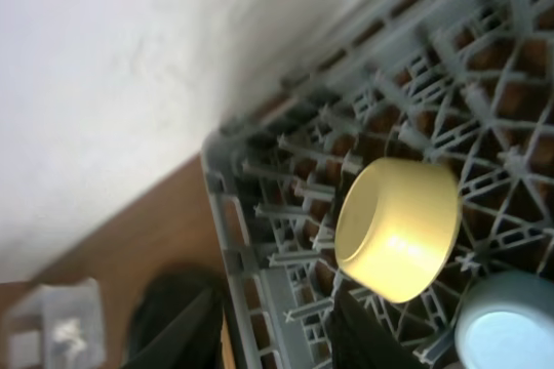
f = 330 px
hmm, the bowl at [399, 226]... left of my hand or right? Right.
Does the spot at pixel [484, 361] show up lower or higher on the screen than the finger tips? Lower.
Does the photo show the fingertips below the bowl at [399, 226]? Yes.
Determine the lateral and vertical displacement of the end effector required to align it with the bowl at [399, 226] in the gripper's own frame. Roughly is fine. 0.09 meters to the right / 0.05 meters down.
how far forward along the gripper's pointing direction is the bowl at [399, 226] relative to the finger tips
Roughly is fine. 0.13 meters.
